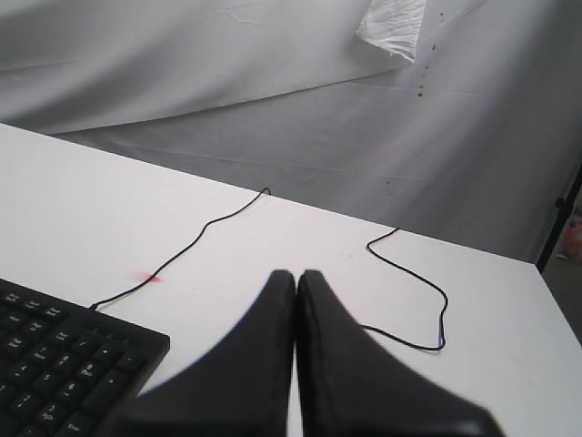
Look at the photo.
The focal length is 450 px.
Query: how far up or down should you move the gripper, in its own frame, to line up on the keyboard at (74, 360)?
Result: 0.149 m down
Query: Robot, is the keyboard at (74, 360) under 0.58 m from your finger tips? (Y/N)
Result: Y
